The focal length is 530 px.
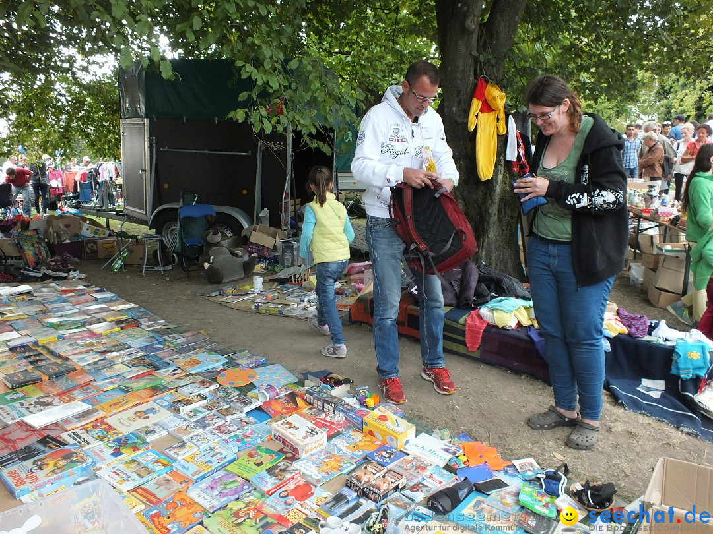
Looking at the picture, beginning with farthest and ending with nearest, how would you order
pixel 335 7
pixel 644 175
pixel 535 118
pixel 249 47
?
pixel 644 175 → pixel 335 7 → pixel 249 47 → pixel 535 118

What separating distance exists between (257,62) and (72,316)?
115 inches

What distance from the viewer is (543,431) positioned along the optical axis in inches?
115

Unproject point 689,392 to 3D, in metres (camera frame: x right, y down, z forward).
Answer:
(1.99, 0.75, 3.20)

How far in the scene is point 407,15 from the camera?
7.39m

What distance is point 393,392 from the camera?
3219 mm

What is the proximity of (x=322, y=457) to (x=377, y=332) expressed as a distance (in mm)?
899

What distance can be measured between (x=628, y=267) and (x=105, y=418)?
256 inches

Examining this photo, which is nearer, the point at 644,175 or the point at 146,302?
the point at 146,302

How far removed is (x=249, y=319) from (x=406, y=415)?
2.37 metres

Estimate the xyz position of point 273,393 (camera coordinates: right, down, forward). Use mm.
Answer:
(-487, 747, 3145)

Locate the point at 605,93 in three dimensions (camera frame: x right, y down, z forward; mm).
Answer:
(3138, -2190, 6734)

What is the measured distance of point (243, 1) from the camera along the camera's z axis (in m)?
4.56

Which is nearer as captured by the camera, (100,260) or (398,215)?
(398,215)

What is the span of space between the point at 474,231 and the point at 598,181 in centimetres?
292

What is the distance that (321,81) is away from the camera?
5.40 meters

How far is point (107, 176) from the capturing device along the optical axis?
16.1 metres

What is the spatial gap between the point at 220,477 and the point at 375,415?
32.8 inches

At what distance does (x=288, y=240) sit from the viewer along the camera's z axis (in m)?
7.02

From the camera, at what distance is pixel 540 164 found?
2.71 meters

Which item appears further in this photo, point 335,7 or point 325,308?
point 335,7

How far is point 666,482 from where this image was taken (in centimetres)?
203

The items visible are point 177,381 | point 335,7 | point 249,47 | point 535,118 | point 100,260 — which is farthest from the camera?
point 100,260
